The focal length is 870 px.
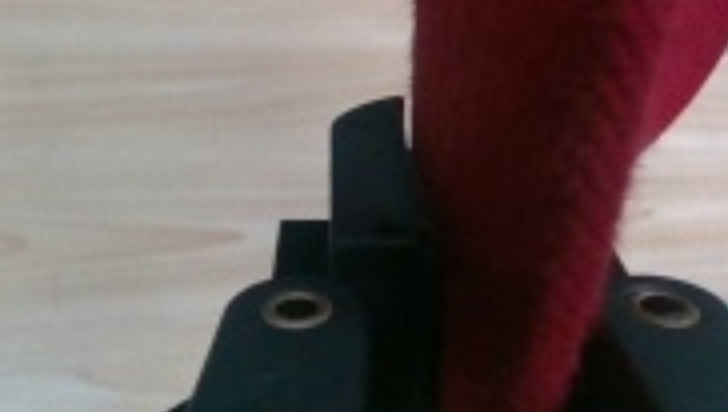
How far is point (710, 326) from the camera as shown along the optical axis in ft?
0.25

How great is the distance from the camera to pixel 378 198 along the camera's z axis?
0.287ft

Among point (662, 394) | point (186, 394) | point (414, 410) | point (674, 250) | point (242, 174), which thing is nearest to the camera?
point (662, 394)

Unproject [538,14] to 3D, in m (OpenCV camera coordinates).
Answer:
(0.013, -0.014, 0.064)

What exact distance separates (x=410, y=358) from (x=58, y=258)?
0.713ft

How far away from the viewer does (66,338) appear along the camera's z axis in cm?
25.9

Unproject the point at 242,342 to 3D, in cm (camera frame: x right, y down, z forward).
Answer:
(-1.0, 1.1, 7.1)

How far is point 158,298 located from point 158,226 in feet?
0.10

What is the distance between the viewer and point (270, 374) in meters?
0.07

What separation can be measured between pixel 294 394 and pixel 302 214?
0.841 ft

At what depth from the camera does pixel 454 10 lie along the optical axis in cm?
7.0

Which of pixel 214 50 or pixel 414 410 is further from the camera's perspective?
pixel 214 50

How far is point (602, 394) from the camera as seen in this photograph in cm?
7.6

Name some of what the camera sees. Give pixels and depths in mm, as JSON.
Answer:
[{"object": "red cloth", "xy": [562, 66], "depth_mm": 65}]

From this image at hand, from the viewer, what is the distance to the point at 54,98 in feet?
1.06

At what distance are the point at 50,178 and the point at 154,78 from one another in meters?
0.07

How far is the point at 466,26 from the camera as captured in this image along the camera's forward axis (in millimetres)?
70

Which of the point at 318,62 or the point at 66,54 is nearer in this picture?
the point at 66,54
